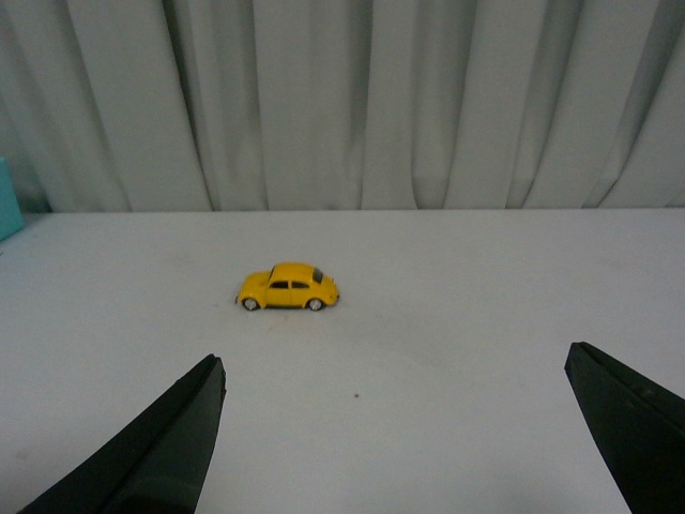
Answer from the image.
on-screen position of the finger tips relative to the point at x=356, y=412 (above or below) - above
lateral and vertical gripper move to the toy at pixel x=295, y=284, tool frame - 2.4 inches to the left, 7.4 inches down
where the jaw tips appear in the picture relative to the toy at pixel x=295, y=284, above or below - below
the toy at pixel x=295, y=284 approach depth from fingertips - 12.6 inches
